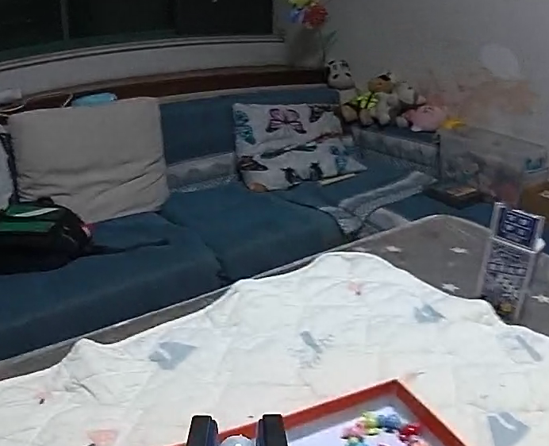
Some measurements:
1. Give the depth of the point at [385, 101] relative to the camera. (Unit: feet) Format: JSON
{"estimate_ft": 7.8}
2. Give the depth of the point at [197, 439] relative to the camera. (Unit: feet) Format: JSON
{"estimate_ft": 0.3}
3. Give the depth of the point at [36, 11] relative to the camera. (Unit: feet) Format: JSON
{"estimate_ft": 7.4}
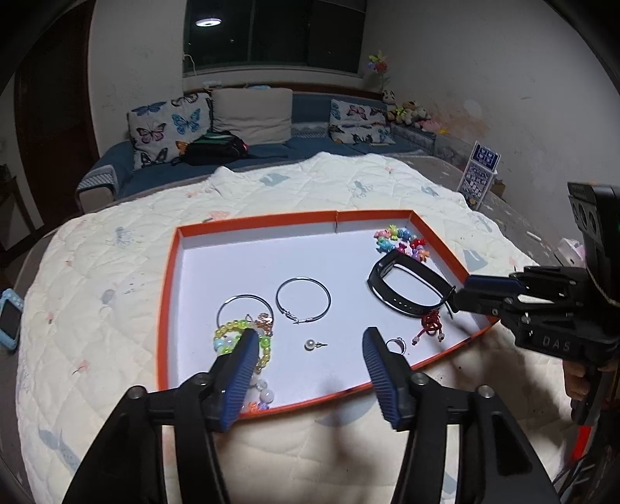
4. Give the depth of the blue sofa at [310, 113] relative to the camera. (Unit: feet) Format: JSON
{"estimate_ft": 5.6}
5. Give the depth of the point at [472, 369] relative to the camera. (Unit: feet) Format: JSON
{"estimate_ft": 0.6}
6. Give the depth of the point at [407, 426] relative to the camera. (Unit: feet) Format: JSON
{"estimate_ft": 0.2}
